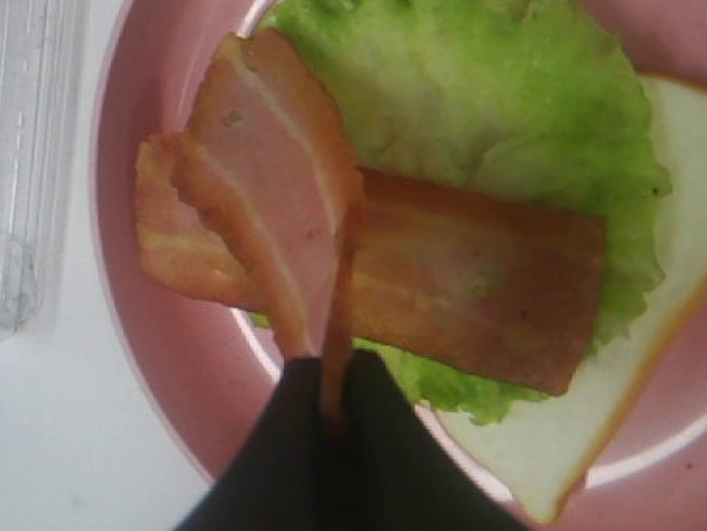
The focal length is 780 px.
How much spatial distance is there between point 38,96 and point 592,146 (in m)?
0.189

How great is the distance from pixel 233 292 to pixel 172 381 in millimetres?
39

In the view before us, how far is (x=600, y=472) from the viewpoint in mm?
206

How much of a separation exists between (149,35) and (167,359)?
9.4cm

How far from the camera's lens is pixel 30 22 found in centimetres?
26.1

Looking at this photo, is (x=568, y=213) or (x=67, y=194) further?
(x=67, y=194)

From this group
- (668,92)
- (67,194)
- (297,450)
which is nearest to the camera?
(297,450)

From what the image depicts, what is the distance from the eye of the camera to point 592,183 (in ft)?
0.571

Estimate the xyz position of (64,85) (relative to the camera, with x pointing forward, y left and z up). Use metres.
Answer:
(0.260, 0.099, 0.061)

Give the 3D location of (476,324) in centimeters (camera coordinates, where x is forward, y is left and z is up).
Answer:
(18.5, -2.9, -1.3)

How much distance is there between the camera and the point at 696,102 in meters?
0.172

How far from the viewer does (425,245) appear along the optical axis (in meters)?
0.187

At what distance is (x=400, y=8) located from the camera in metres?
0.186

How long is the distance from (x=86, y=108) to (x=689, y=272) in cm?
19.1

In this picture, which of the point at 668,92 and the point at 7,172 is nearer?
the point at 668,92

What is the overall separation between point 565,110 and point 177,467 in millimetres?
174

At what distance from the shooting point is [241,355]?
23.8 centimetres

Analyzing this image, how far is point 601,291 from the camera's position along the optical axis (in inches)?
6.96

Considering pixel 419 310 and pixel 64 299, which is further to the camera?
pixel 64 299

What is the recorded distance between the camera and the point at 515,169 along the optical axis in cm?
18.0

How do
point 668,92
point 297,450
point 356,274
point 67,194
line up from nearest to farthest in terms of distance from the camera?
point 297,450, point 668,92, point 356,274, point 67,194

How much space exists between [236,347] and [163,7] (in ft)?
0.335

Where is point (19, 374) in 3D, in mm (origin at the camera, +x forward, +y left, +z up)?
(288, 123, -40)
